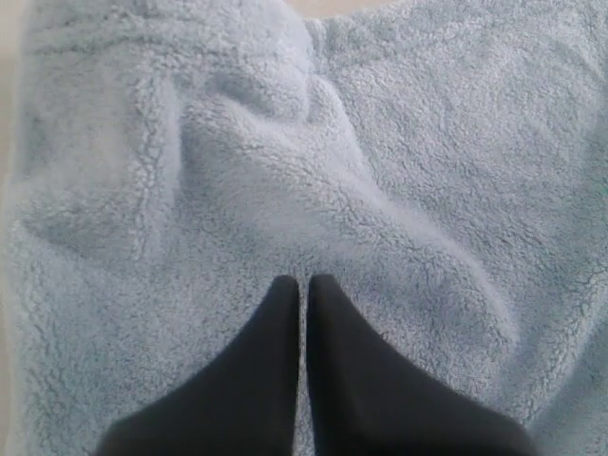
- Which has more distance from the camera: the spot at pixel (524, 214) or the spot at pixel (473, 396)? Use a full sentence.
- Given the spot at pixel (473, 396) and the spot at pixel (524, 214), the farther one from the lens is the spot at pixel (524, 214).
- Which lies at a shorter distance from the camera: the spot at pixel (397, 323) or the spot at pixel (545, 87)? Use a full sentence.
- Of the spot at pixel (397, 323) and the spot at pixel (545, 87), the camera is closer to the spot at pixel (397, 323).
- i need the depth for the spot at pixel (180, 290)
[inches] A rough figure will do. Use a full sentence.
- From the lens, the spot at pixel (180, 290) is about 6 in away.
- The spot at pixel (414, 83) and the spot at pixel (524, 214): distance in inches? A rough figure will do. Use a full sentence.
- Measured point to point, the spot at pixel (414, 83) and the spot at pixel (524, 214) are 3 in apart.
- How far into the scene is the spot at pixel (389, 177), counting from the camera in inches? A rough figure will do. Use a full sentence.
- The spot at pixel (389, 177) is at a depth of 7 in.
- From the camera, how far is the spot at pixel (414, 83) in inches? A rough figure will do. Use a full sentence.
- Seen from the camera, the spot at pixel (414, 83) lies at a depth of 8 in.
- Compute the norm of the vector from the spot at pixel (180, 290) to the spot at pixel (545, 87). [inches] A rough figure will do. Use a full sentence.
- The direct distance between the spot at pixel (180, 290) and the spot at pixel (545, 87) works out to 7 in.
